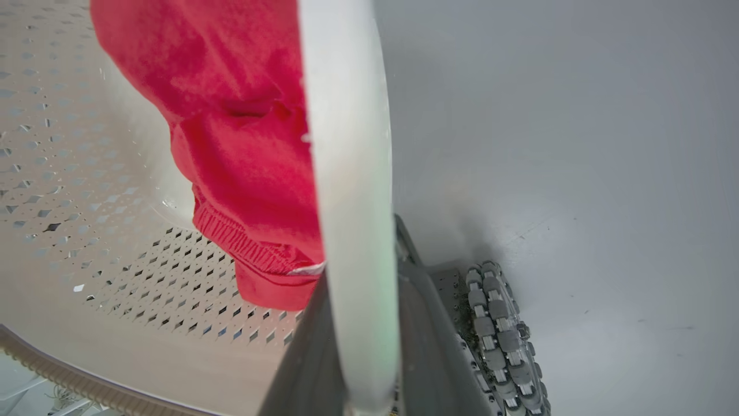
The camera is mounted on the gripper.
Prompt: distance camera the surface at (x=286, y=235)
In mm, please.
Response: approximately 176 millimetres

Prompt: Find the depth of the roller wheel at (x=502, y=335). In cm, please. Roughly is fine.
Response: approximately 29 centimetres

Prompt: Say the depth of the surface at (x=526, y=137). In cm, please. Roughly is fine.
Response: approximately 35 centimetres

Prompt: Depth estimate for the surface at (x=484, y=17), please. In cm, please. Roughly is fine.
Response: approximately 31 centimetres

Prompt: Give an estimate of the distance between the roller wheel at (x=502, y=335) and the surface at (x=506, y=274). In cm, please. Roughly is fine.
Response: approximately 14 centimetres

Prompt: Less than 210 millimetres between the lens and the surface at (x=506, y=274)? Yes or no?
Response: no

